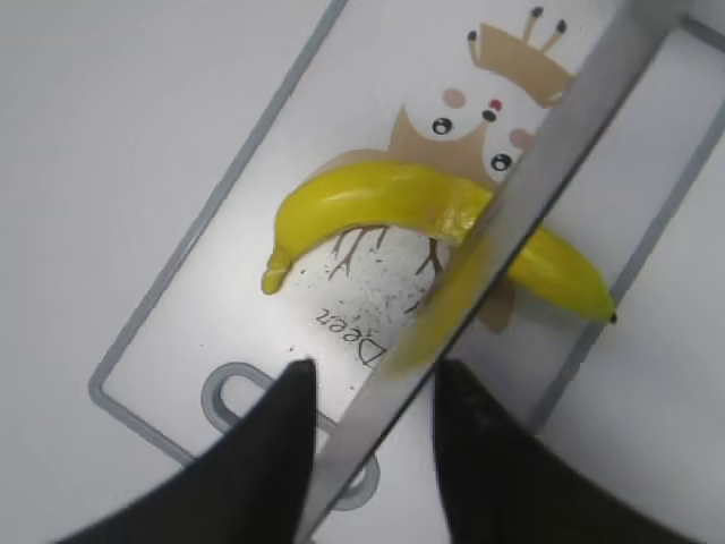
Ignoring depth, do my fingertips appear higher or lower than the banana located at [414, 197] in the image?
lower
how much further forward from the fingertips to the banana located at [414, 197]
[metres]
0.174 metres
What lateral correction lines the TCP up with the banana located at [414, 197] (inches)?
0.8 inches to the right
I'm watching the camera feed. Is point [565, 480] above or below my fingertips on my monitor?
below
